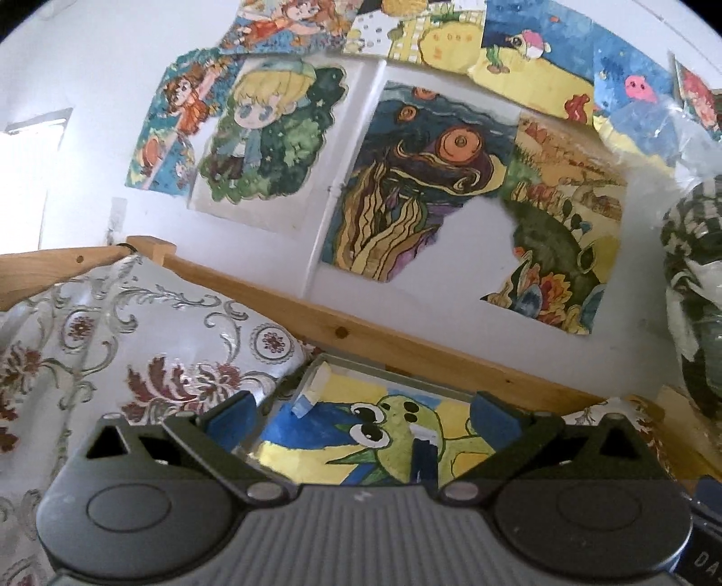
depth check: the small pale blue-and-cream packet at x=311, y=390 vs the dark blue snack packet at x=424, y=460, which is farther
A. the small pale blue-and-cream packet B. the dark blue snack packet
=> A
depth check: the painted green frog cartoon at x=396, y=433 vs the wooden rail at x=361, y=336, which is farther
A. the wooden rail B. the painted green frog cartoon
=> A
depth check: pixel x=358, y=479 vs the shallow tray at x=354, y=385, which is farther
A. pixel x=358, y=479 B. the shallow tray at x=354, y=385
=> B
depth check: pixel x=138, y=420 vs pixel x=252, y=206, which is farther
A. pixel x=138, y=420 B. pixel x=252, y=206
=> B
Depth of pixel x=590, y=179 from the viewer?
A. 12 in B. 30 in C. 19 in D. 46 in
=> C
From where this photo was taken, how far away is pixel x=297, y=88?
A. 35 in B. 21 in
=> B
